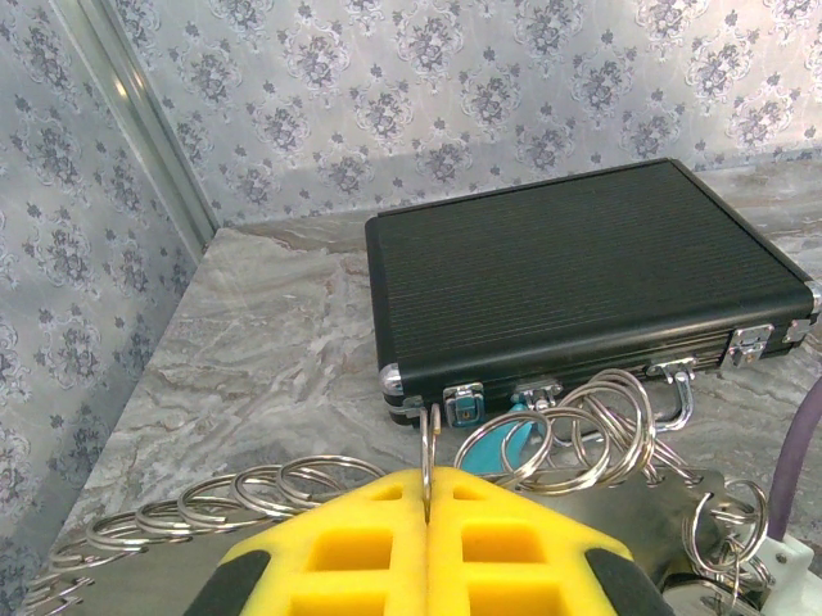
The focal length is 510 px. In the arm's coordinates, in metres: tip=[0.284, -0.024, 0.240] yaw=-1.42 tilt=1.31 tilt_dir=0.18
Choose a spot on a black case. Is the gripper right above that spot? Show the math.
Black case: at (567, 279)
Where the gripper would land: below the image
Offset right in the image ≈ 0.088 m
Offset up in the image ≈ 0.245 m
Image right, in the arm's axes = (cos(yaw), sin(yaw)) = (cos(-1.42), sin(-1.42)) = (0.150, -0.989)
Image up, in the arm's axes = (-sin(yaw), cos(yaw)) = (0.989, 0.150)
Move = offset right × image right + offset up × image up = 0.088 × (0.150, -0.989) + 0.245 × (0.989, 0.150) = (0.256, -0.050) m
Target = tip + move = (0.284, -0.024) + (0.256, -0.050) = (0.540, -0.074) m
Length of the move = √(0.256² + (-0.050)²) = 0.261 m
Lined up (within 0.02 m)? 0.261 ≥ 0.02, so no
